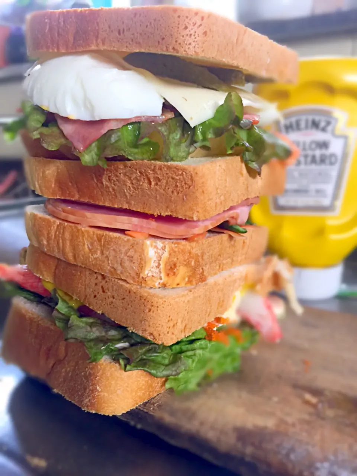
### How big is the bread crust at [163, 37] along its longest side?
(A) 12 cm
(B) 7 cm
(A)

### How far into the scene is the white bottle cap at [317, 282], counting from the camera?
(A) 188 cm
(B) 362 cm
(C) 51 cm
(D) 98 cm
(C)

